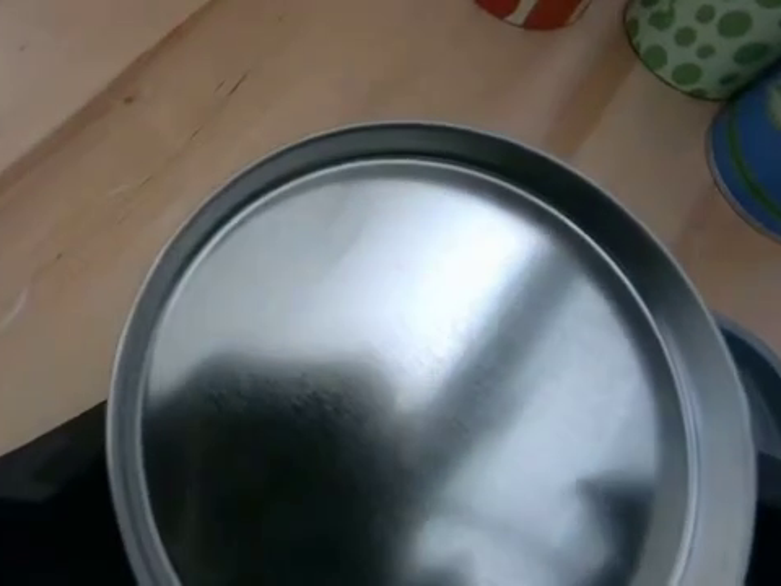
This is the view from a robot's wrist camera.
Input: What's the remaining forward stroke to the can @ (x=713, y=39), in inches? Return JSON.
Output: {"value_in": 4.4}
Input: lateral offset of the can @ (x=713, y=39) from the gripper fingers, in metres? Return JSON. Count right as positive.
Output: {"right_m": 0.132}
